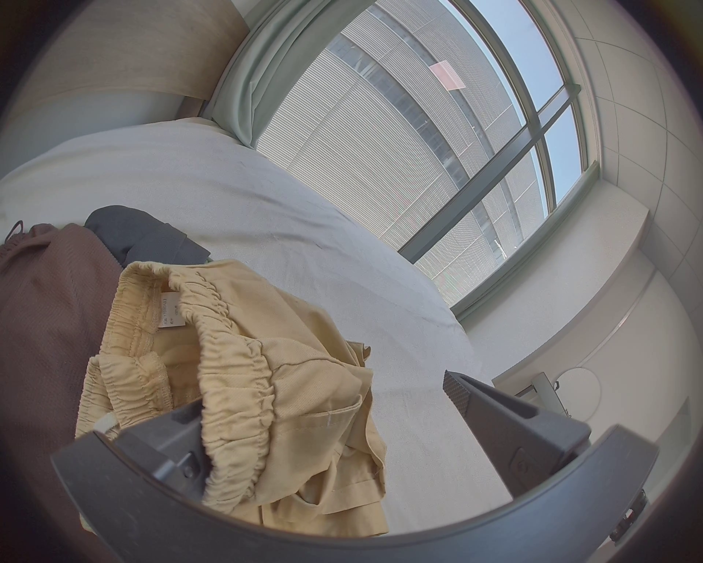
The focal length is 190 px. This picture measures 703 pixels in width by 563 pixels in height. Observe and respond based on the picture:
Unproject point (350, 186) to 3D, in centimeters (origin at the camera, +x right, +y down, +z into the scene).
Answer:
(-0.5, -58.3, 108.0)

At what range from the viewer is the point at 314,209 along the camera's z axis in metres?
0.708

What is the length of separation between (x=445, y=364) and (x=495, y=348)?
5.056 feet

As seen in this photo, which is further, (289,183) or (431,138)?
(431,138)

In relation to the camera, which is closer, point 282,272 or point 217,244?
point 217,244

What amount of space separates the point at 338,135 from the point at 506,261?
1868 millimetres

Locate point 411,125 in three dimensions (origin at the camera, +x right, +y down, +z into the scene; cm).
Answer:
(35.7, -91.9, 88.9)

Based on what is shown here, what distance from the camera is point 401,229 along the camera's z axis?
54.28 inches

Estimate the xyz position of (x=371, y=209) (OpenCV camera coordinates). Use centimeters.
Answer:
(13.4, -48.6, 121.6)

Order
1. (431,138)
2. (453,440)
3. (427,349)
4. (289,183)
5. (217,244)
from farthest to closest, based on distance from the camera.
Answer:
1. (431,138)
2. (289,183)
3. (427,349)
4. (453,440)
5. (217,244)

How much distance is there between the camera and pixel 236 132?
619 millimetres

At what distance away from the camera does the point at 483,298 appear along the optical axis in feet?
5.696

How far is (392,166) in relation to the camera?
104.7cm

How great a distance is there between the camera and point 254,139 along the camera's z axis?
0.718m

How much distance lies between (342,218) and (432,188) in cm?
75.2

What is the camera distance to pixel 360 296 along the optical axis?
473 mm

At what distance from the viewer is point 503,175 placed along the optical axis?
1.050m

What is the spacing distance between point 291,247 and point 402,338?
1.162 ft

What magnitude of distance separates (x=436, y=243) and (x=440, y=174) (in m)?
0.522

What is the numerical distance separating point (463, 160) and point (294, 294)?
147.9 centimetres

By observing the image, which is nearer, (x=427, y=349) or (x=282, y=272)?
(x=282, y=272)

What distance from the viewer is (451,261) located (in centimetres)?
156.5

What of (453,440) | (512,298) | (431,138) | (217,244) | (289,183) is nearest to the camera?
(217,244)
